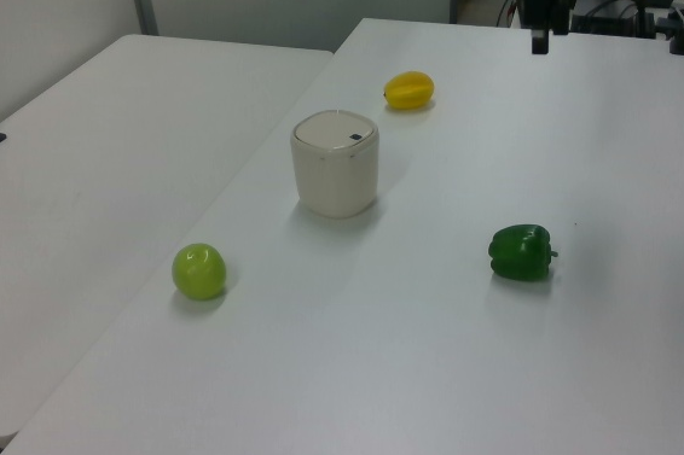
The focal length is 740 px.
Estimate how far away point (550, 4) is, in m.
0.978
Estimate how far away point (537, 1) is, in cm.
95.4
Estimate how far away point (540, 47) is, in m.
0.996
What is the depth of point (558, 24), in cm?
106.4
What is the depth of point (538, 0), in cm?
95.2
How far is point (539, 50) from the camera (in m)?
0.999
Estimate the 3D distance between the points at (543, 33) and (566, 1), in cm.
8.9
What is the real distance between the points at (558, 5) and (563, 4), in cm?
0.7
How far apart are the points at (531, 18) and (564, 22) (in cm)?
11.3
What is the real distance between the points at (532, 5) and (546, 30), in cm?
4.7
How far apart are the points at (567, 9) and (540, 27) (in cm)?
11.6
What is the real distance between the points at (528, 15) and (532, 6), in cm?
1.5
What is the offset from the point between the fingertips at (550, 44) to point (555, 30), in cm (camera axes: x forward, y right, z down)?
3.0, 1.6, -2.6
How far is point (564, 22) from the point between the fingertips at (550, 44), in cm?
4.6
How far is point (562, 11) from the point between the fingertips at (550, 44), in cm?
5.4
